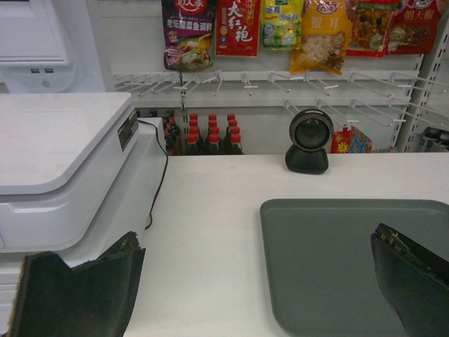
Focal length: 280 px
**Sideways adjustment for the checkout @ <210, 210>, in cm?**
left: 4.2

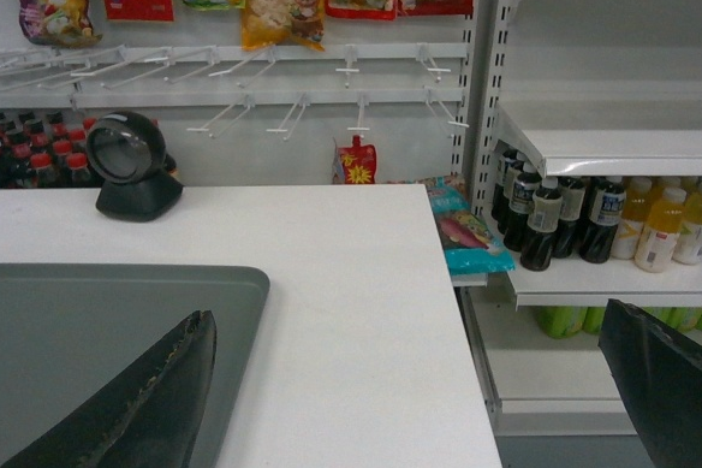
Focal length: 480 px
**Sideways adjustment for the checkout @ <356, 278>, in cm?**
left: 2.2

